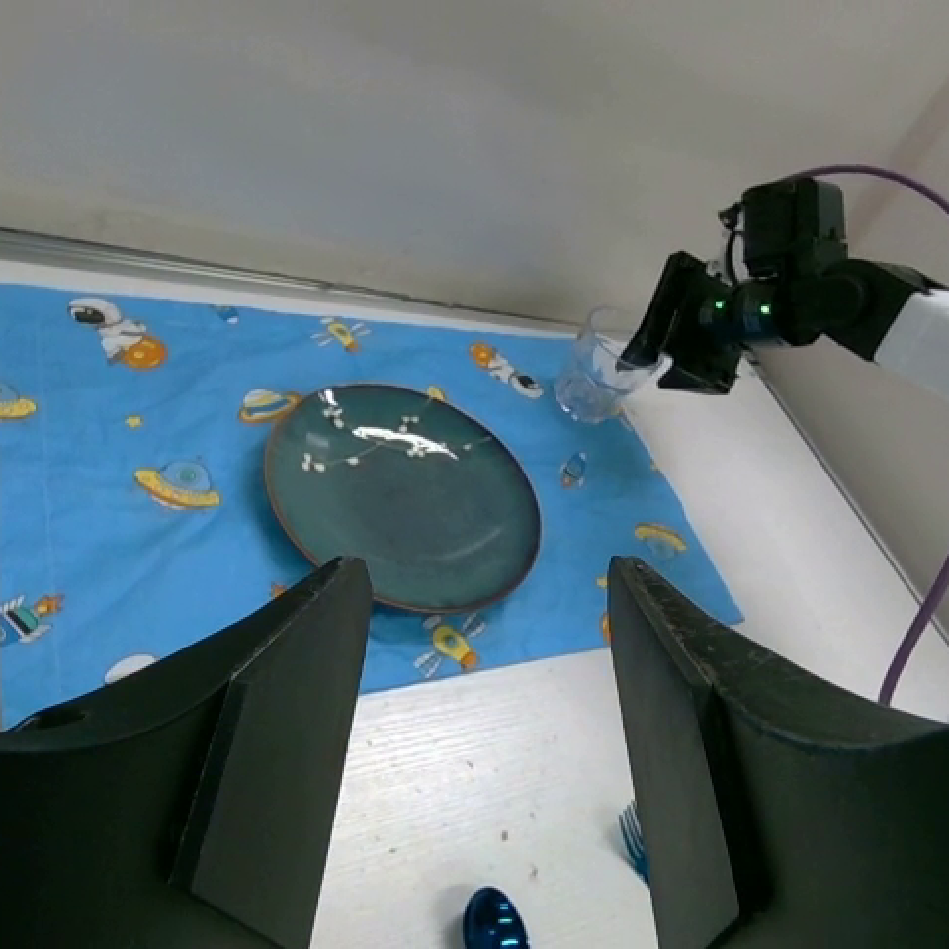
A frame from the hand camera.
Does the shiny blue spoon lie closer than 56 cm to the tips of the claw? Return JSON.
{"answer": true}
